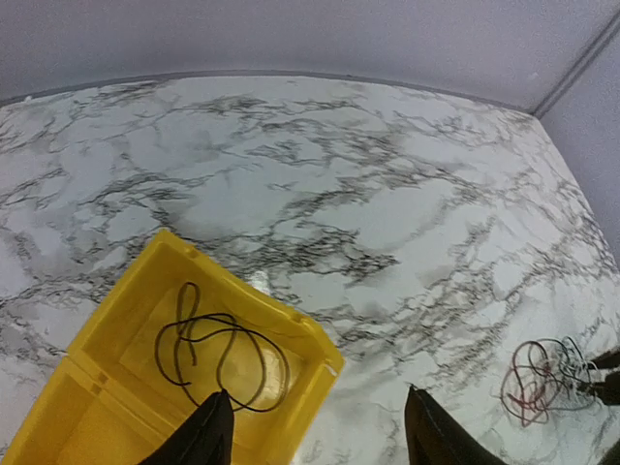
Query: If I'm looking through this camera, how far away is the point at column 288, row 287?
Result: Close to 31cm.
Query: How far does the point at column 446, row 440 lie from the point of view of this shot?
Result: Around 6cm.
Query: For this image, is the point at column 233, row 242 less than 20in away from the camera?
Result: Yep
